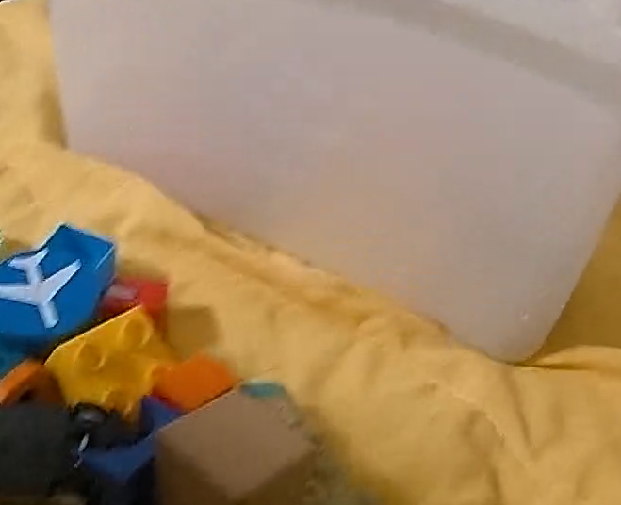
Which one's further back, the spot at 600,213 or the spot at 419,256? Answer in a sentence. Comparing how far the spot at 600,213 and the spot at 419,256 are from the camera, the farther is the spot at 419,256.
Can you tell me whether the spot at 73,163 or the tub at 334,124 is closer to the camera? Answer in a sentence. The nearer to the camera, of the spot at 73,163 and the tub at 334,124, is the tub at 334,124.
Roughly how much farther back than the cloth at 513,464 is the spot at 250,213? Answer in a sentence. The offset in depth of the spot at 250,213 relative to the cloth at 513,464 is 2.3 inches.
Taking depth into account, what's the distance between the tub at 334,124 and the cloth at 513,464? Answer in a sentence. The 3D distance between the tub at 334,124 and the cloth at 513,464 comes to 5.1 inches.
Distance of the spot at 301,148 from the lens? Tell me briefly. The depth at the spot at 301,148 is 9.9 inches.
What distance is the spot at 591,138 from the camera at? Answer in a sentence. The photo places the spot at 591,138 at a depth of 7.8 inches.
